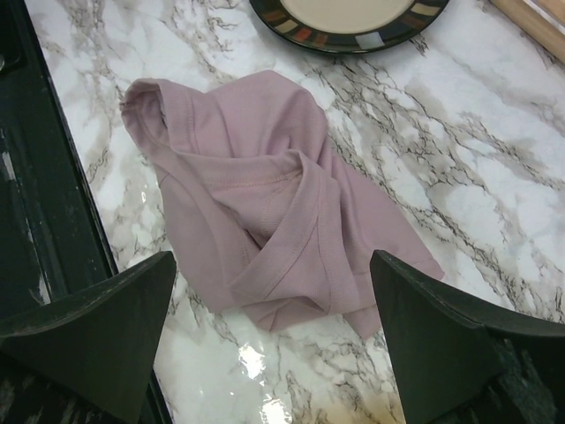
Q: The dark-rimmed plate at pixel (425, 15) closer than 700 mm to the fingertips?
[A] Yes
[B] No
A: A
